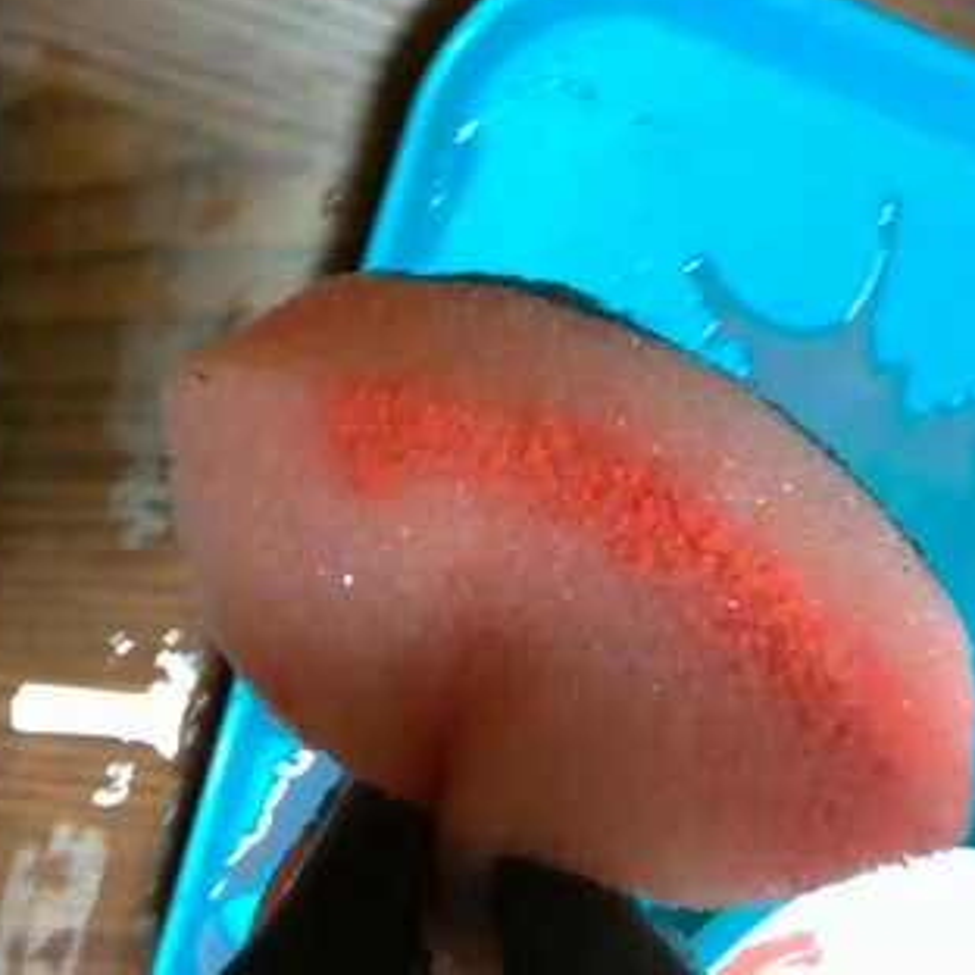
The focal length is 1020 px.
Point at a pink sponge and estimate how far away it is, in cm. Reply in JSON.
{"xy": [573, 601], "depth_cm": 7.3}
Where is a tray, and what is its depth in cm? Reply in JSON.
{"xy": [970, 270], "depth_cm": 24.8}
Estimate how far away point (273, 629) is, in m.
0.082
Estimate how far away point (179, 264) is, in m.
0.197
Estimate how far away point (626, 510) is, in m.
0.072
